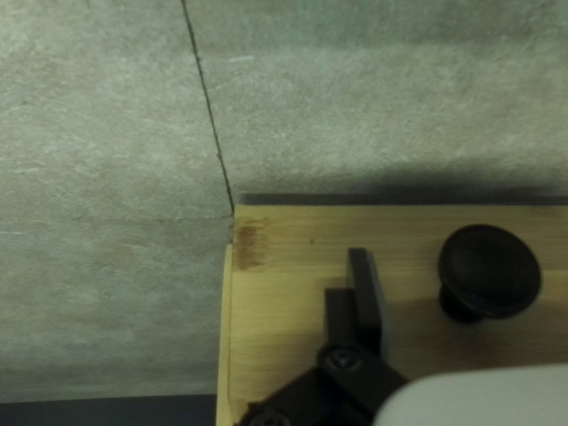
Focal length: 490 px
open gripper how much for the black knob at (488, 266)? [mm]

roughly 32 mm

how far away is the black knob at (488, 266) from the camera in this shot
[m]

roughly 0.16 m

